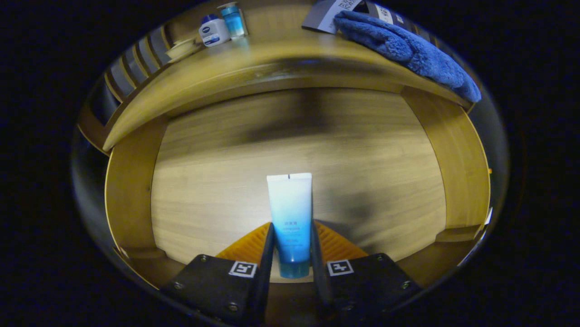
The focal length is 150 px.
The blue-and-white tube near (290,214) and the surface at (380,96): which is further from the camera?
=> the surface at (380,96)
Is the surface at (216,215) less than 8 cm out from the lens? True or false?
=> false
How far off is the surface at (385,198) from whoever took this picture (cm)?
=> ~15.4 cm
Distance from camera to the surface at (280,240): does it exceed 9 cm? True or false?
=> true
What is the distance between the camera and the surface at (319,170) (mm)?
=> ~175 mm
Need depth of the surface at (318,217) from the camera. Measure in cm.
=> ~15.3 cm
